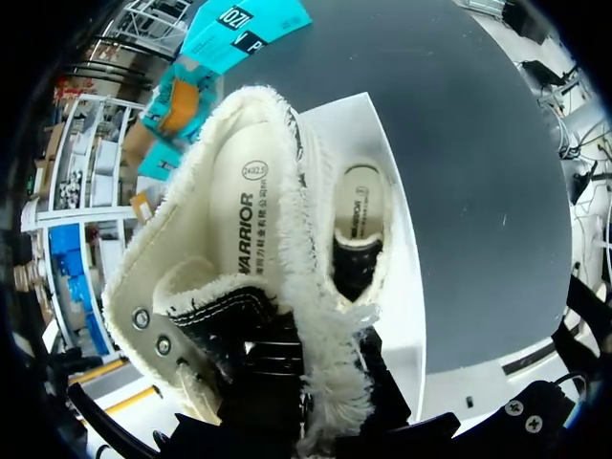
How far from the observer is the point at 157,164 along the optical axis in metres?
1.135

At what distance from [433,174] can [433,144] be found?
0.046 m

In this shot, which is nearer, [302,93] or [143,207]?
[302,93]

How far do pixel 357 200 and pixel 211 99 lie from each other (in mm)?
1811

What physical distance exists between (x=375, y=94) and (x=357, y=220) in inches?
8.41

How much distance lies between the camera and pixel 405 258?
10.51 inches

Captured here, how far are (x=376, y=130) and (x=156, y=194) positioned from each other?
74.38 inches

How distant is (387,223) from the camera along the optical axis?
238mm

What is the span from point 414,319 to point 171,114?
174.5 centimetres

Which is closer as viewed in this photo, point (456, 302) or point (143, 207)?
point (456, 302)

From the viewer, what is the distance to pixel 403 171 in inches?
10.19

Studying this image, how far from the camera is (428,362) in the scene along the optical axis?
0.255 meters

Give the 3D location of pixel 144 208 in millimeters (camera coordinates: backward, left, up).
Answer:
(-1208, 1348, 212)

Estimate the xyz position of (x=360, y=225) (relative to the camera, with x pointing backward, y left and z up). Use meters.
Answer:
(-0.266, -0.064, 0.013)

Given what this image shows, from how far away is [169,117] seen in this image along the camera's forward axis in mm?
1035

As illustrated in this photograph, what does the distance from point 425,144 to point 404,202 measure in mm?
94

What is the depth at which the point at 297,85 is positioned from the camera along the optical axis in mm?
308

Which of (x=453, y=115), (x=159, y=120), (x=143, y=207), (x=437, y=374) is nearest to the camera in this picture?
(x=453, y=115)

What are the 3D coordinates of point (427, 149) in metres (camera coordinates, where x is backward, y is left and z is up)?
(-0.240, -0.168, 0.124)

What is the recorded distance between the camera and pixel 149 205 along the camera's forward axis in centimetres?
126.0

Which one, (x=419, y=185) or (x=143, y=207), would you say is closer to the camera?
(x=419, y=185)

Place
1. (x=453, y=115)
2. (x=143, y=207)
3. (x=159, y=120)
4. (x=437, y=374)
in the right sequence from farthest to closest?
1. (x=143, y=207)
2. (x=159, y=120)
3. (x=437, y=374)
4. (x=453, y=115)

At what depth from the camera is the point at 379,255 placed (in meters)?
0.220
